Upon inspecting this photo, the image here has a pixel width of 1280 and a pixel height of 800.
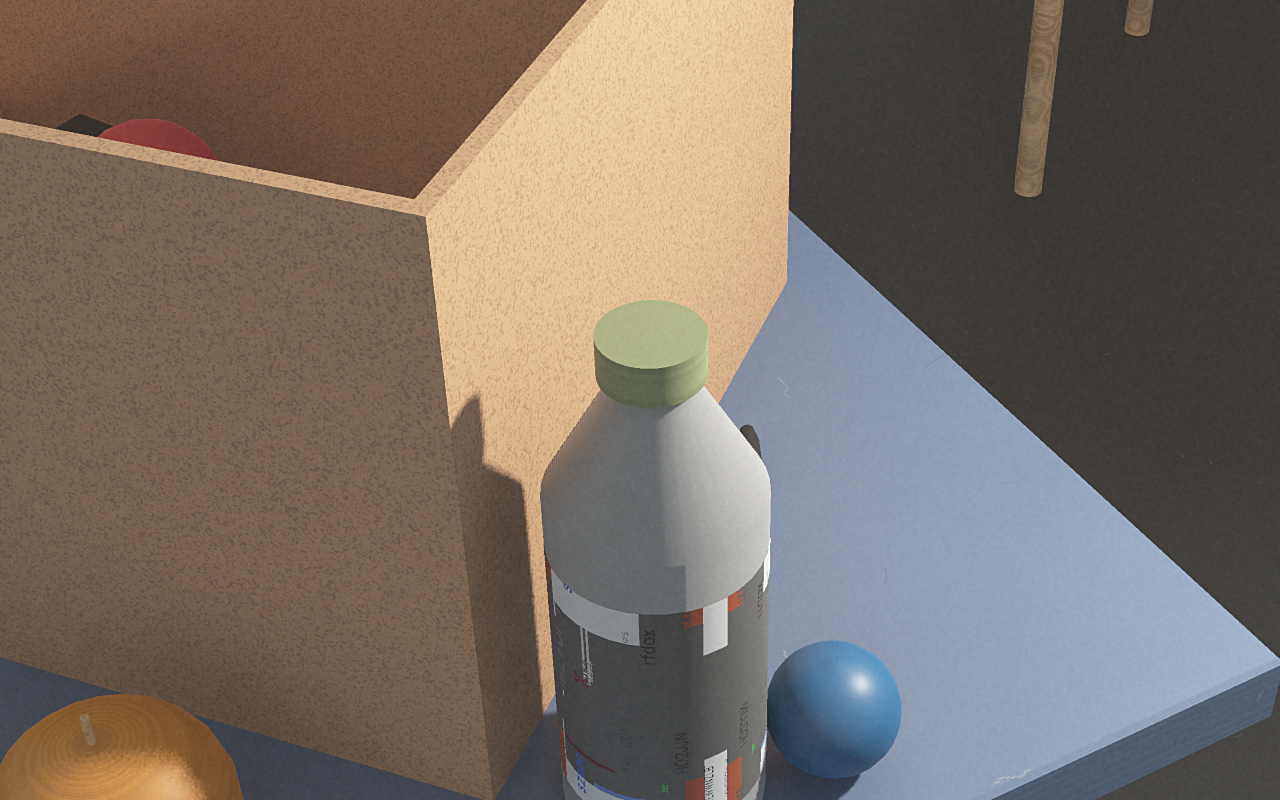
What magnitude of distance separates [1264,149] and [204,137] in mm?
1443

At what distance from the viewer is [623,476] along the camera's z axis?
0.512 meters

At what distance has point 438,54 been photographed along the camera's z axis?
815 mm

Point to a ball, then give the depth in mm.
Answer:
[833, 709], 587 mm

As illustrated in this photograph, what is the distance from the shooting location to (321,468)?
54.4 centimetres

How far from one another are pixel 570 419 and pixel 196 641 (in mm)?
140

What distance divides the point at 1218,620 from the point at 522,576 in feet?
0.806

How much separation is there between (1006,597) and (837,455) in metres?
0.094

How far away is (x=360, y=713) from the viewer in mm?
608

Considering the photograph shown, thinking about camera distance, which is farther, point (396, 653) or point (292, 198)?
point (396, 653)

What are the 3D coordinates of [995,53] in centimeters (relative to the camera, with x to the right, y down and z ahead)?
(40.7, -39.7, 222.0)

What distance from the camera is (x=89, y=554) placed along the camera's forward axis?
610 mm

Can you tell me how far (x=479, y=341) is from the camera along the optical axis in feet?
1.710

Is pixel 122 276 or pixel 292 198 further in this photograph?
pixel 122 276

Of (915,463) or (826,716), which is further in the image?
(915,463)

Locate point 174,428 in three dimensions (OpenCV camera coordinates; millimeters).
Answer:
(-134, 8, 557)

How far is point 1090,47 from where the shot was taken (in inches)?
87.60

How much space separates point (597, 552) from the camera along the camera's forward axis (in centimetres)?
51.8
